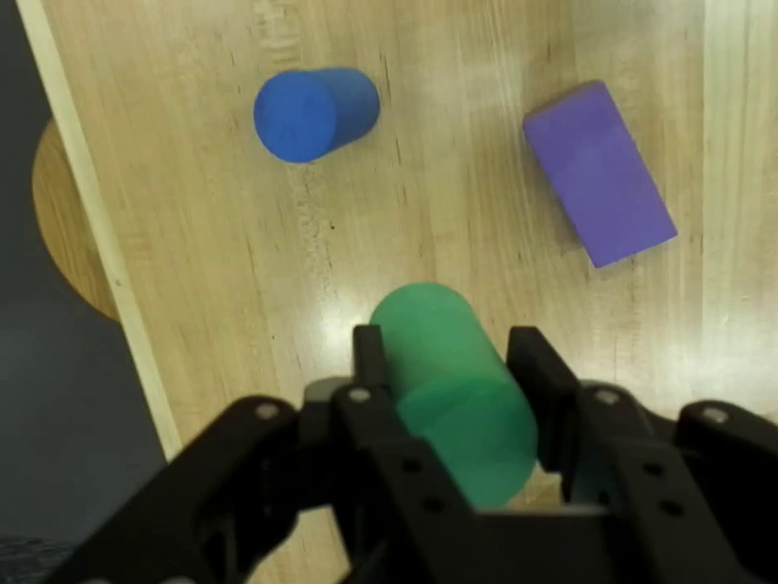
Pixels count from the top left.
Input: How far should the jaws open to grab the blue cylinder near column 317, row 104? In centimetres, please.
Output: 3.5 centimetres
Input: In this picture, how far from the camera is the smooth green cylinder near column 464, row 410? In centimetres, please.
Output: Estimated at 13.8 centimetres.
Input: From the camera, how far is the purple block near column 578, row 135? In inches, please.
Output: It's roughly 10.4 inches from the lens.
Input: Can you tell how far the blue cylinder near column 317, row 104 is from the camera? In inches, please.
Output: About 10.2 inches from the camera.
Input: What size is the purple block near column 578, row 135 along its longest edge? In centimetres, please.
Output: Looks like 7.7 centimetres.
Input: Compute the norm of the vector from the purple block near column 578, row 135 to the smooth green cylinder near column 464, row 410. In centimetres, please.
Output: About 17.8 centimetres, straight-line.
